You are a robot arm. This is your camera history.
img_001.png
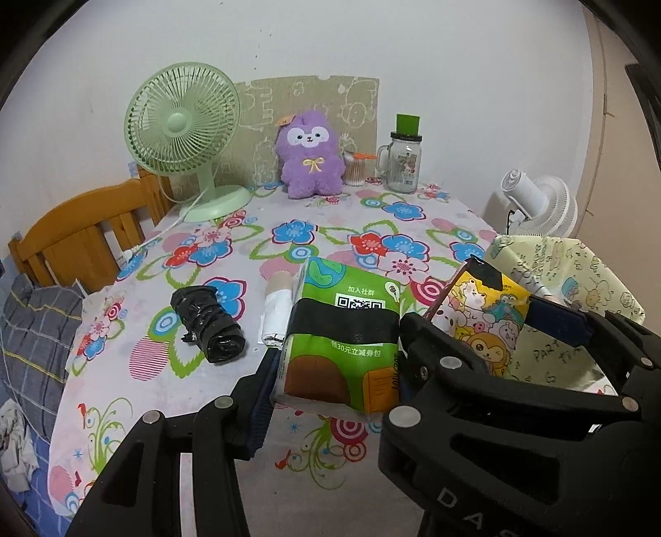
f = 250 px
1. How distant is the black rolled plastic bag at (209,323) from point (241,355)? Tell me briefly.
Close to 4.4 cm.
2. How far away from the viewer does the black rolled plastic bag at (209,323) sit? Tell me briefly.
22.3 cm from the camera.
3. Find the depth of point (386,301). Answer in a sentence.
I'd estimate 12.1 cm.
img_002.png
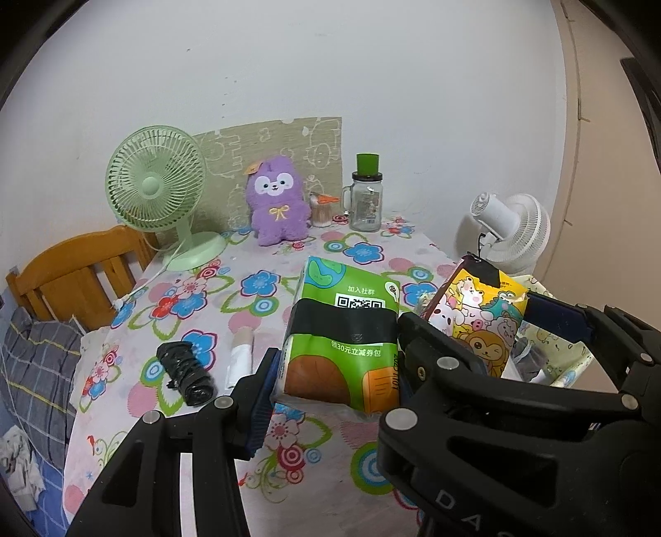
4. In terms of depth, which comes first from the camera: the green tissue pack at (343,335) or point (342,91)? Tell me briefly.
Closer: the green tissue pack at (343,335)
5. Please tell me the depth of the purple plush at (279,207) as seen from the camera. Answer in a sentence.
Its depth is about 54.6 cm.
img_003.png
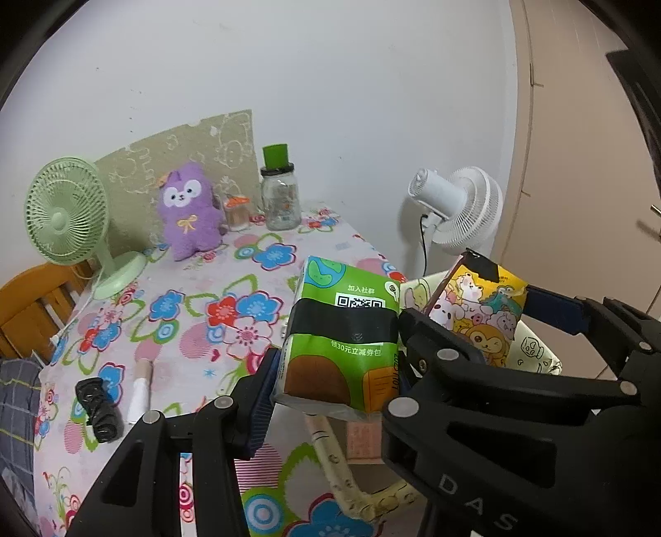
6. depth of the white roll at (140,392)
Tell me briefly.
Roughly 23.3 cm from the viewpoint.
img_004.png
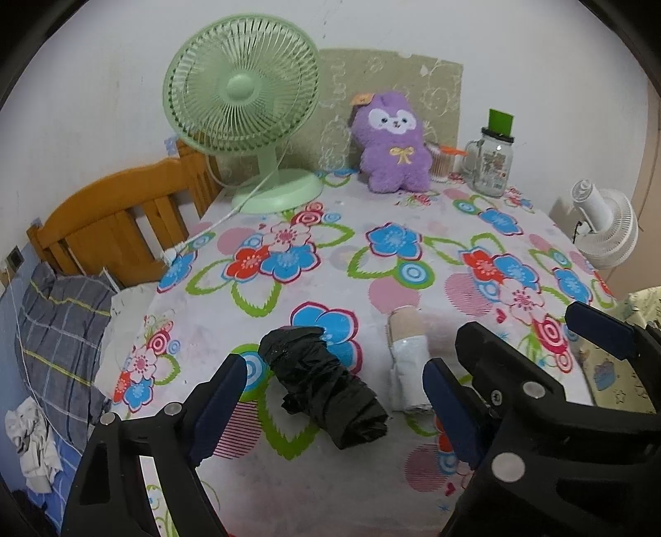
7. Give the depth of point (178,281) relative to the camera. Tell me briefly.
About 29.5 cm.
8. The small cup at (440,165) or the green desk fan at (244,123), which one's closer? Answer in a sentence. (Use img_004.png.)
The green desk fan is nearer.
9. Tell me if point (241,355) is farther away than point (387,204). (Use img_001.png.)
No.
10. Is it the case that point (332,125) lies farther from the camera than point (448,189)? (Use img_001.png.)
No.
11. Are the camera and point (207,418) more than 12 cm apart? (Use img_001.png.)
No.
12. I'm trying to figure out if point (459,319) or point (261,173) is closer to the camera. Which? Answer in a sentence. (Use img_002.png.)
Point (459,319) is the nearer one.
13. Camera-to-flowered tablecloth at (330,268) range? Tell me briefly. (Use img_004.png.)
Somewhere near 29.6 cm.
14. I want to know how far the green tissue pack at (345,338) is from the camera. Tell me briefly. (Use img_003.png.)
About 10.5 cm from the camera.
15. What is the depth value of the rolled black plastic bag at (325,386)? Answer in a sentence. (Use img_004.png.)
It's 16.9 cm away.
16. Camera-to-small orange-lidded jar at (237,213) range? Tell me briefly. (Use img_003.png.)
Roughly 54.3 cm from the viewpoint.
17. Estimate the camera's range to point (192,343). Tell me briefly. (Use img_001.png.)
Roughly 23.6 cm from the viewpoint.
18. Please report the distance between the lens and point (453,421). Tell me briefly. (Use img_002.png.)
Depth: 5.1 cm.
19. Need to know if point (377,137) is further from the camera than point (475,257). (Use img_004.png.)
Yes.
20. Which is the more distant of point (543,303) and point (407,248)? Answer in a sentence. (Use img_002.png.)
That would be point (407,248).
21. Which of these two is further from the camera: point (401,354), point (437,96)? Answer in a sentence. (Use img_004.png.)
Point (437,96) is further.
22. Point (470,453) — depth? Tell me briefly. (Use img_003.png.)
Somewhere near 4.1 cm.
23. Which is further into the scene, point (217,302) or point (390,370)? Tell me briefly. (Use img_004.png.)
Point (217,302), by depth.
